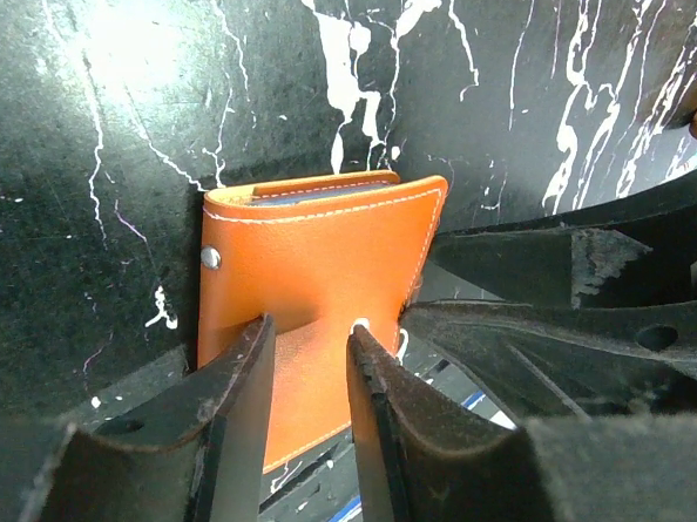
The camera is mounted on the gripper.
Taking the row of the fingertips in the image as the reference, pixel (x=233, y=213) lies above it.
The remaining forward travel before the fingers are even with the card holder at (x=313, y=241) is 14 mm.
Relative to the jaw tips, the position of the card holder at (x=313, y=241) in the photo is higher.
